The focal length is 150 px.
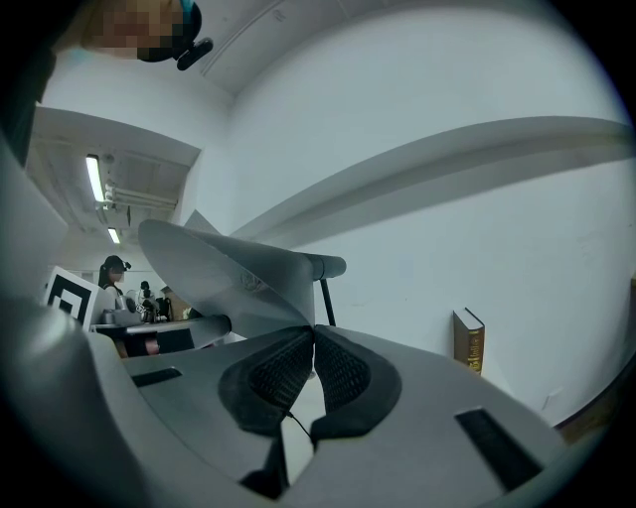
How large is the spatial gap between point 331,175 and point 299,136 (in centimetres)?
27.8

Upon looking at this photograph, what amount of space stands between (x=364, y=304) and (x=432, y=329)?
264mm

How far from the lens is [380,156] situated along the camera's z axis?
0.385 m

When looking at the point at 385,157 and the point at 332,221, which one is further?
the point at 332,221

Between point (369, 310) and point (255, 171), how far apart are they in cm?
82.0

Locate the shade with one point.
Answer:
(224, 274)

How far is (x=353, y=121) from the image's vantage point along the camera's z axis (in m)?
0.412

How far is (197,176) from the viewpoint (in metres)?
0.722

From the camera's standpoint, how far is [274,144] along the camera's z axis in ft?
2.011

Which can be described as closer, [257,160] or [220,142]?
[257,160]

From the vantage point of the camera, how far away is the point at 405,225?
0.483m

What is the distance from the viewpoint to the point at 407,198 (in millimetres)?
481

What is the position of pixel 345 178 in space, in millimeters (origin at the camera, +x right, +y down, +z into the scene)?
(98, -259, 484)

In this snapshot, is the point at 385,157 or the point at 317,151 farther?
the point at 317,151

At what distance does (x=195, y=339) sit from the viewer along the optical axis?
96 mm

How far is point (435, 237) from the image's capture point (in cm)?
42.8

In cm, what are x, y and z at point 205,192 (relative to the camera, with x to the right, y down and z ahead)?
(-64.3, -34.3, 71.1)

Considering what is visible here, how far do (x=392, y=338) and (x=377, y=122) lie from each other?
2.440ft
